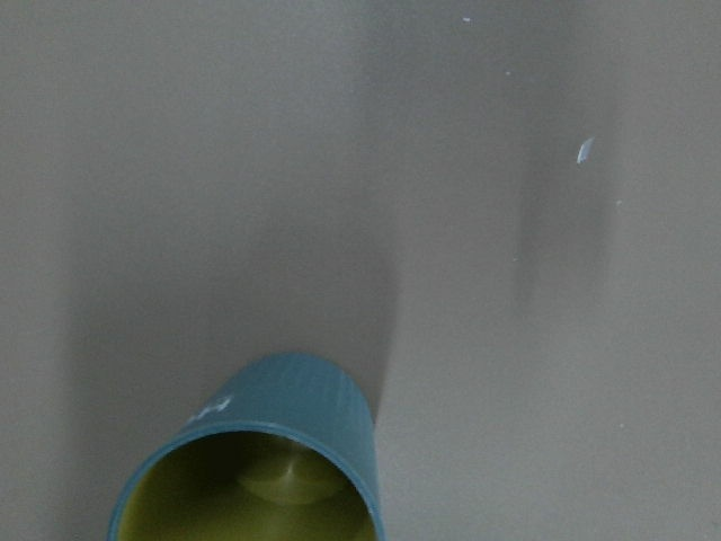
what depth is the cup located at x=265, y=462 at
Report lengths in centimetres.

24.7 centimetres.

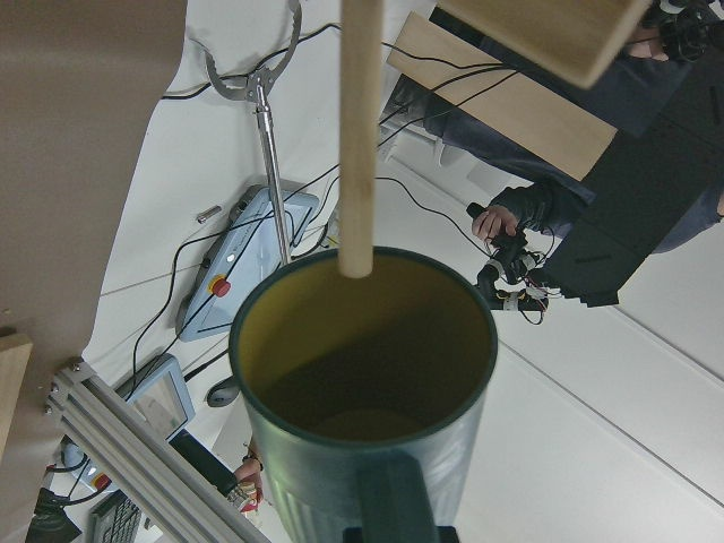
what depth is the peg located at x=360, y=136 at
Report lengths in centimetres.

12.0 centimetres.

